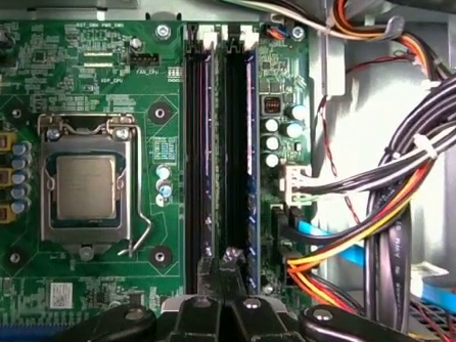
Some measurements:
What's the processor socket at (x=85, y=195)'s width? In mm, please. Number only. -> 30
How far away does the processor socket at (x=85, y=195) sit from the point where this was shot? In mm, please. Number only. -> 205
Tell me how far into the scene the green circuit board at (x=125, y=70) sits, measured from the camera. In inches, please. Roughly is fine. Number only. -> 8
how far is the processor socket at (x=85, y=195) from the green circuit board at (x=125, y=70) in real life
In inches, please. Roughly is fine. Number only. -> 3
